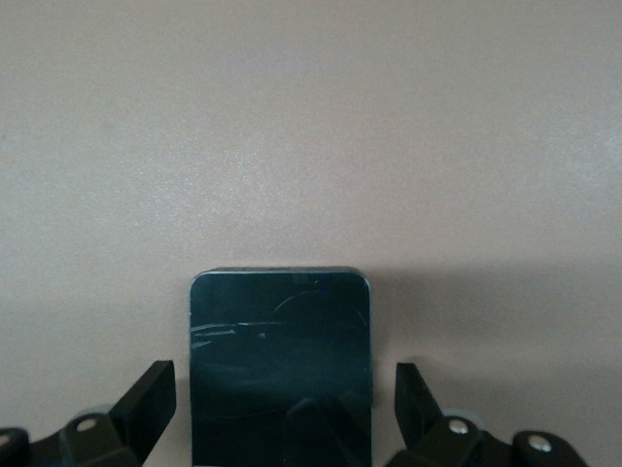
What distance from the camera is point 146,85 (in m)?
0.167

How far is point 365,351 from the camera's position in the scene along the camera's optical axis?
146mm

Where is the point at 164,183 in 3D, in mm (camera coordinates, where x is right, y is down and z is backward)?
(-66, -23, -166)

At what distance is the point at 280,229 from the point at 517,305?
0.106 meters

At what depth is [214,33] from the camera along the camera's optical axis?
6.56 inches

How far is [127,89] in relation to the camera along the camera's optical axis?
16.8 cm

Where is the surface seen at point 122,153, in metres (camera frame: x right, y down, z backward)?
(-0.085, -0.037, -0.167)

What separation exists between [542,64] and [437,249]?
0.300ft

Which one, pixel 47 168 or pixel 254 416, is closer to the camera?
pixel 254 416

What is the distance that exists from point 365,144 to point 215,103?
0.069m

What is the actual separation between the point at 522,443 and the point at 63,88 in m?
0.219

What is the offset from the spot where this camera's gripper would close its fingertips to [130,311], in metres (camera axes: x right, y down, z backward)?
(-0.070, -0.026, -0.002)

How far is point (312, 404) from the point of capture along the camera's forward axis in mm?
147

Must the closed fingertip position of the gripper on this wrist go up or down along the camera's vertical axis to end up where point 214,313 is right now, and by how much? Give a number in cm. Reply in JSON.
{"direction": "up", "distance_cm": 2.9}

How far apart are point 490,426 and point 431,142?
0.123 meters

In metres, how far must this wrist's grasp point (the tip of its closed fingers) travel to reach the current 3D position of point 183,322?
0.051

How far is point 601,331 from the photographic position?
6.16 inches

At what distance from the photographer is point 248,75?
6.51 inches

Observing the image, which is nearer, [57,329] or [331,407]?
[331,407]

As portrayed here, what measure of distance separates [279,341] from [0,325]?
129mm

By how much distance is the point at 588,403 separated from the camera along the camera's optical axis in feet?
0.512

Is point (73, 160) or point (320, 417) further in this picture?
point (73, 160)

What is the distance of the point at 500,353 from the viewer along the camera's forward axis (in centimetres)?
15.8

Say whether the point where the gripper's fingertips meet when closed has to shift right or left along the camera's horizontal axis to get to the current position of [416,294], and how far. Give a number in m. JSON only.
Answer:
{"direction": "right", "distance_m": 0.055}

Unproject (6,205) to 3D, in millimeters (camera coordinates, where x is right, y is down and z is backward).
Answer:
(-139, -13, -169)
